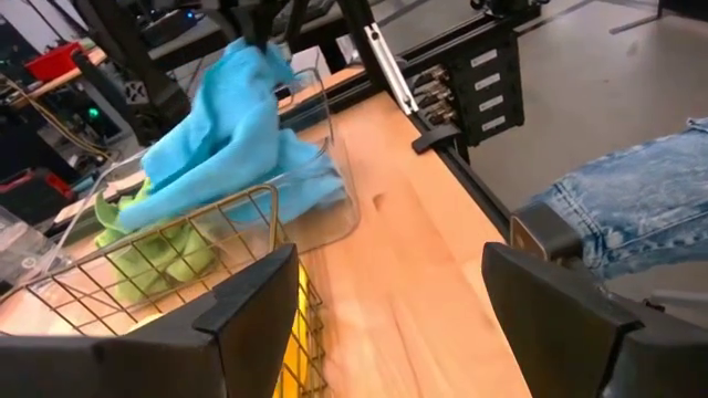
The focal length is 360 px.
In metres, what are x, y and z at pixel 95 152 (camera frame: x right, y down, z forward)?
(-2.898, -0.563, 3.937)

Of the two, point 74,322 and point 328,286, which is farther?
point 74,322

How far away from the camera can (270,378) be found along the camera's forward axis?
8.4cm

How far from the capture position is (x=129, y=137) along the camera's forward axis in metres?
4.049

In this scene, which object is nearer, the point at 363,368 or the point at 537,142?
the point at 363,368

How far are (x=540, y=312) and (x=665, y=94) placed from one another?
74.34 inches

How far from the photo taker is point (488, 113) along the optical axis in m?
0.656

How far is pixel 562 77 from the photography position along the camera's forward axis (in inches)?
70.42

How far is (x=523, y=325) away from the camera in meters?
0.084

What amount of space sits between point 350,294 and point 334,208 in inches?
5.06

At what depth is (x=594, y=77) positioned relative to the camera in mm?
1698

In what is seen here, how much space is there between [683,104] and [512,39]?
50.20 inches

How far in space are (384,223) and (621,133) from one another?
1450mm

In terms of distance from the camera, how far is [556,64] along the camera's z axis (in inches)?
74.63

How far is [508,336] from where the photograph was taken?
0.091 meters

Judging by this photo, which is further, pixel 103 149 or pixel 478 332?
pixel 103 149

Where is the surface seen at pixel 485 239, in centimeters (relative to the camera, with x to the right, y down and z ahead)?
(11.3, 3.2, 31.6)
